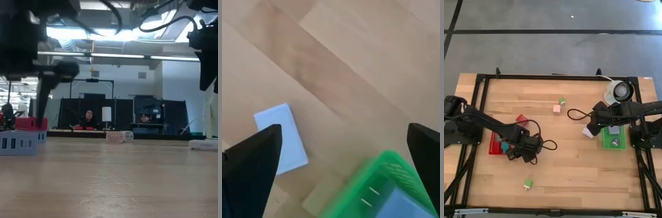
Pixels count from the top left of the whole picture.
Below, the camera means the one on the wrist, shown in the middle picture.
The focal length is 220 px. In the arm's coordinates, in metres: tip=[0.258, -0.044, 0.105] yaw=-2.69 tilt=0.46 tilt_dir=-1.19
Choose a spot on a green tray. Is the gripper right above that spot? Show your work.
Green tray: at (383, 178)
Where the gripper would land: (333, 124)
Offset right in the picture ~ 0.050 m
Offset up in the picture ~ -0.053 m
Picture right, in the arm's axes = (cos(yaw), sin(yaw)) = (cos(-2.69), sin(-2.69)) = (-0.900, -0.436)
Picture up, in the arm's axes = (-sin(yaw), cos(yaw)) = (0.436, -0.900)
Move = offset right * picture right + offset up * picture up = 0.050 * (-0.900, -0.436) + (-0.053) * (0.436, -0.900) = (-0.068, 0.026) m
Target = tip + move = (0.258, -0.044) + (-0.068, 0.026) = (0.190, -0.018) m
Length of the move = sqrt((-0.068)**2 + 0.026**2) = 0.073 m
Lined up (within 0.02 m)? 0.073 >= 0.02, so no
